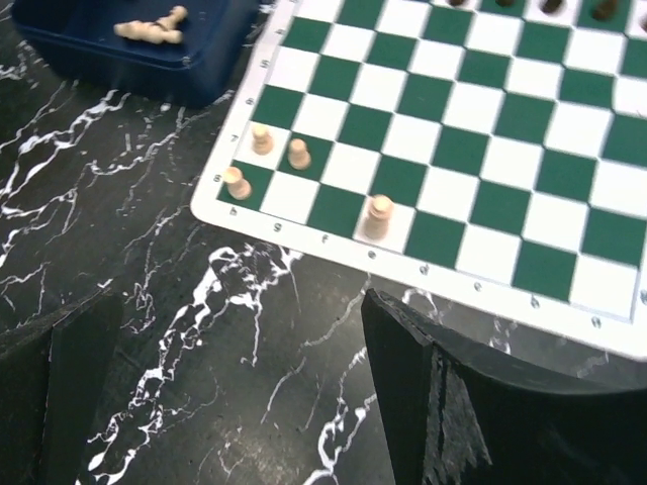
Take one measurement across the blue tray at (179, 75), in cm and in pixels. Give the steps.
Actual size: about 17.5 cm
Opposite edges: (39, 54), (239, 54)
Size in the image = 239 - 39 = 200 px
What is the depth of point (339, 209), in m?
0.332
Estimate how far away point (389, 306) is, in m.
0.122
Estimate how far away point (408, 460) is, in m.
0.104
